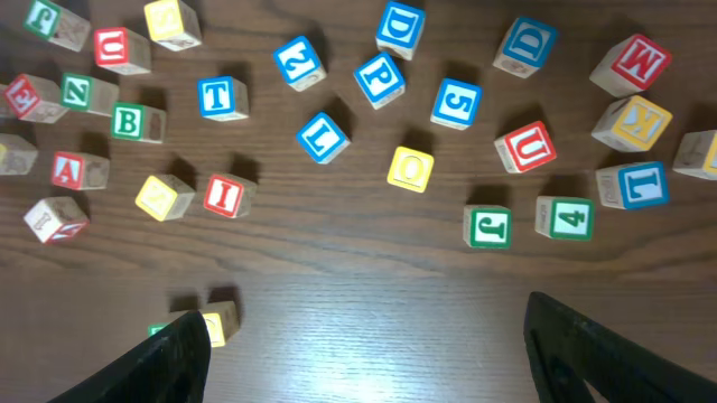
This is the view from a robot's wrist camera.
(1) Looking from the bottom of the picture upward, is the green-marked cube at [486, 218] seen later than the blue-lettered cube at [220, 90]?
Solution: no
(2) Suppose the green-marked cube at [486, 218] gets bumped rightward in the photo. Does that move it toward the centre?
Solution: no
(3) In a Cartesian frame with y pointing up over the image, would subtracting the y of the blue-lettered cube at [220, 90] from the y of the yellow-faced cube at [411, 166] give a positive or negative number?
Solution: negative
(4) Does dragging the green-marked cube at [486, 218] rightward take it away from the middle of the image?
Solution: yes
